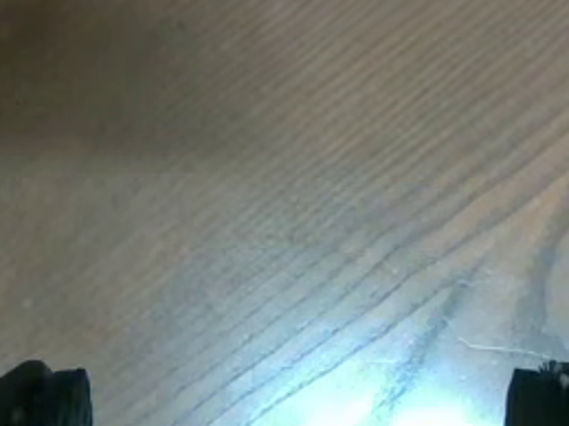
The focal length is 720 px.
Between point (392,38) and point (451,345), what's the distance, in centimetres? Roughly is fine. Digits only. 12
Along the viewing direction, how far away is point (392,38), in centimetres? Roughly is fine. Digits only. 28
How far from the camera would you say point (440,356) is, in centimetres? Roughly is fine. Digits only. 28
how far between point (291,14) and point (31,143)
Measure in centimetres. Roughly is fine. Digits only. 11
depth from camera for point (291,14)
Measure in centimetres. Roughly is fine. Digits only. 28
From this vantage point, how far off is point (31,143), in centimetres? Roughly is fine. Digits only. 26
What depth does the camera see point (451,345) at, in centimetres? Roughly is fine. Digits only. 28
